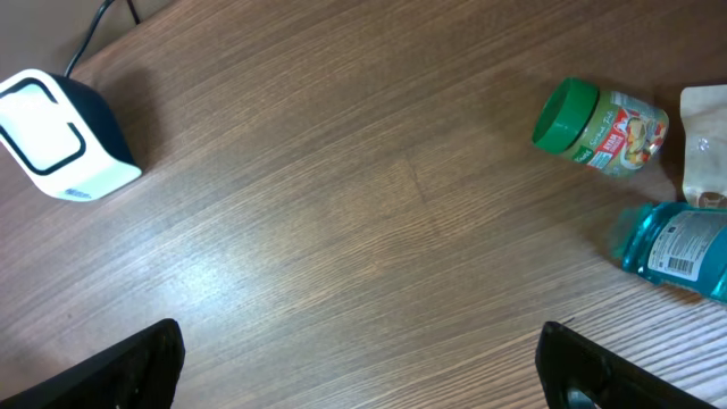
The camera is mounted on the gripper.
Question: what depth is the surface at (118, 258) at
(in inches)
Answer: 17.3 inches

Question: what depth is the surface at (482, 351) at
(in inches)
Answer: 15.0 inches

Question: the surface at (675, 277) further than 4.8 inches from cam
Answer: yes

Question: Please report the distance between the lens and the surface at (416, 211). (in inches)
Answer: 15.3 inches

Question: How far into the scene is the surface at (372, 335), counting from the camera, in inches?
Answer: 15.6 inches

Question: what is distance of the surface at (557, 351) to the camera
(in inches)
Answer: 3.4 inches

Question: How far is the surface at (57, 284) from where the picture was taken, in inches?
Answer: 17.8 inches

